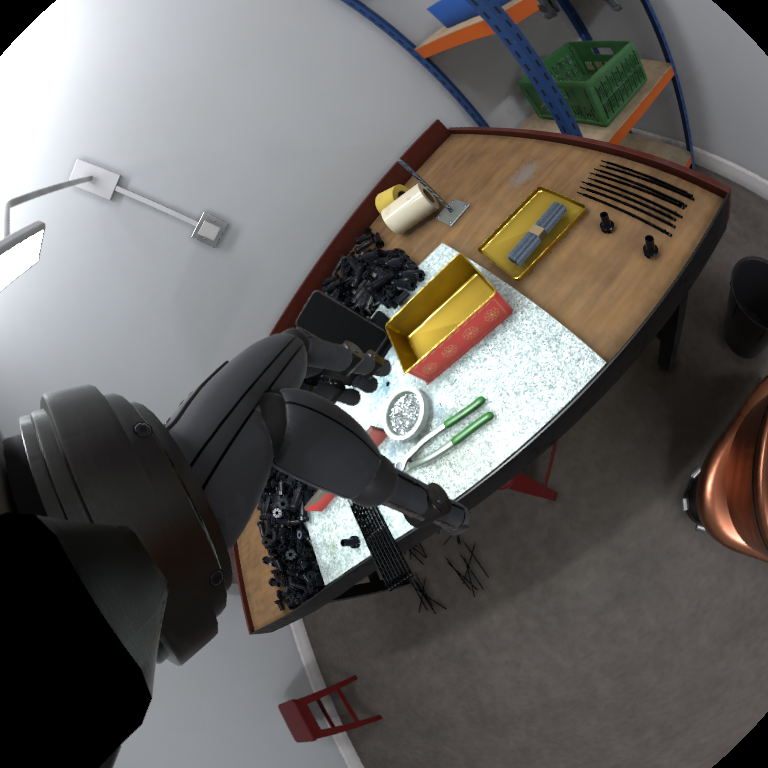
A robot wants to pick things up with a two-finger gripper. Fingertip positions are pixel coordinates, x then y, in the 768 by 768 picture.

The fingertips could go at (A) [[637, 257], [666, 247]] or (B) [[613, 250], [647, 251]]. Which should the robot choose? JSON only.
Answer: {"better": "A", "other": "finger_hits_object"}

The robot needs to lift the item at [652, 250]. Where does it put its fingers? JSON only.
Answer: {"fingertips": [[635, 251], [666, 248]]}

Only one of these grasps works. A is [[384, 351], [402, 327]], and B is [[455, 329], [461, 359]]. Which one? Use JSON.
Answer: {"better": "B", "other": "finger_hits_object"}

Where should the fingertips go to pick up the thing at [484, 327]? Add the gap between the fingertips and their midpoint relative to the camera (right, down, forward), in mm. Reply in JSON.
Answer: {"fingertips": [[397, 369], [418, 343]], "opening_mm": 56, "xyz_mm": [39, -46, 503]}

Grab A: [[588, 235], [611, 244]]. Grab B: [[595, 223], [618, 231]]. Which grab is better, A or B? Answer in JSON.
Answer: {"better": "B", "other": "misses"}

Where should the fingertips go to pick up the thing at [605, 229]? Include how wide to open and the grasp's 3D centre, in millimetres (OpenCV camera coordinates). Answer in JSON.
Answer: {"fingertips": [[594, 229], [620, 224]], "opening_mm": 43, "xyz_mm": [335, -236, 326]}

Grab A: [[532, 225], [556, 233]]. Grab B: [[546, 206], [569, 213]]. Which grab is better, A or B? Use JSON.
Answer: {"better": "A", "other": "off_balance"}

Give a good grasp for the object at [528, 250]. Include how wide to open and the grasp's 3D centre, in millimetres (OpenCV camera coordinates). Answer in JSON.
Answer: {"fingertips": [[524, 231], [555, 240]], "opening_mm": 68, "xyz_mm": [259, -247, 419]}

